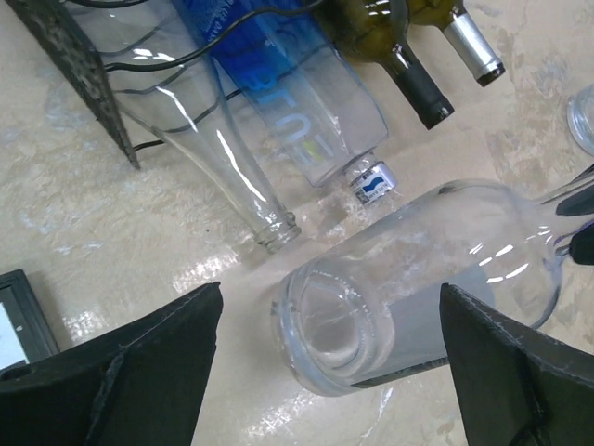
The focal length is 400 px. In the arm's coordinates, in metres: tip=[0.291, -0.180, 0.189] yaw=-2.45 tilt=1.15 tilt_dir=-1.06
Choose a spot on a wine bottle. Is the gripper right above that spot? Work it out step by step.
Wine bottle: pixel (363, 23)
Where the gripper would land: (252, 315)
Offset right in the picture ≈ 0.062 m
Offset up in the picture ≈ 0.235 m
Picture right, in the arm's axes = (cos(yaw), sin(yaw)) = (cos(-2.45), sin(-2.45)) = (-0.770, -0.638)
Picture up, in the arm's axes = (-sin(yaw), cos(yaw)) = (0.638, -0.770)
Move = offset right · picture right + offset up · picture up = 0.062 · (-0.770, -0.638) + 0.235 · (0.638, -0.770) = (0.102, -0.221) m
Target = tip + move = (0.291, -0.180) + (0.102, -0.221) = (0.393, -0.401) m
Length of the move = √(0.102² + (-0.221)²) = 0.243 m
Lined up (within 0.02 m)? 0.243 ≥ 0.02, so no
